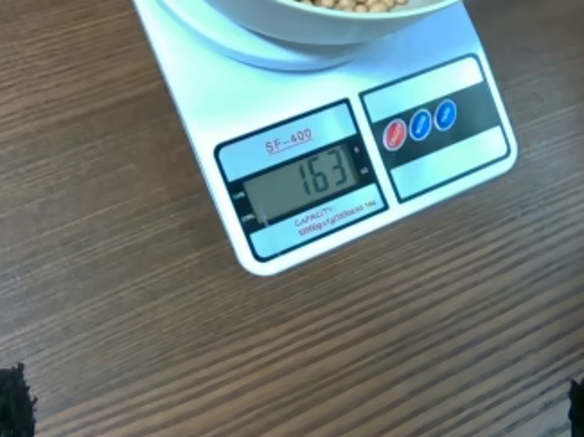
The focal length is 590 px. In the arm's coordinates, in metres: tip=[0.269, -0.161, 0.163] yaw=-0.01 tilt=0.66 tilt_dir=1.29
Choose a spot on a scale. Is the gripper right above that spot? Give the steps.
Scale: at (344, 135)
Going straight down, the gripper lands at: (234, 341)
Gap right in the image ≈ 0.045 m
Gap up in the image ≈ 0.092 m
Image right, in the arm's axes = (cos(yaw), sin(yaw)) = (cos(-0.01), sin(-0.01)) = (1.000, -0.010)
Image up, in the arm's axes = (-sin(yaw), cos(yaw)) = (0.010, 1.000)
Move = gap right × image right + gap up × image up = 0.045 × (1.000, -0.010) + 0.092 × (0.010, 1.000) = (0.046, 0.092) m
Target = tip + move = (0.269, -0.161) + (0.046, 0.092) = (0.315, -0.069) m
Distance to move = √(0.046² + 0.092²) = 0.103 m
Lined up (within 0.02 m)? 0.103 ≥ 0.02, so no
